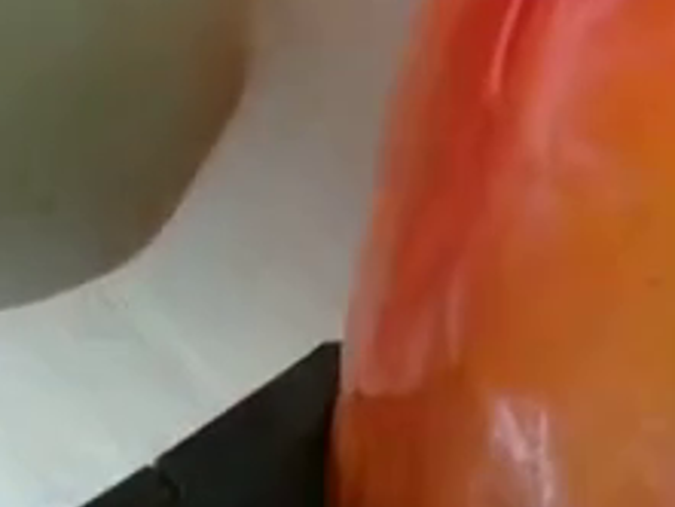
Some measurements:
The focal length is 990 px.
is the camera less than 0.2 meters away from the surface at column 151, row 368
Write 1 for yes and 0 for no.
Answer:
1
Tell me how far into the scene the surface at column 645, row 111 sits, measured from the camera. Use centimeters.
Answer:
Around 6.0 centimeters
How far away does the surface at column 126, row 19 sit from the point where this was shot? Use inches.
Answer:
Around 4.8 inches
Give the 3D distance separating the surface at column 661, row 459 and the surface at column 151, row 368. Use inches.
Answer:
Around 3.5 inches
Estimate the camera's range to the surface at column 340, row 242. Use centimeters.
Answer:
Around 13.0 centimeters
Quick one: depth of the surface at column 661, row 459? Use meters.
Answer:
Around 0.065 meters
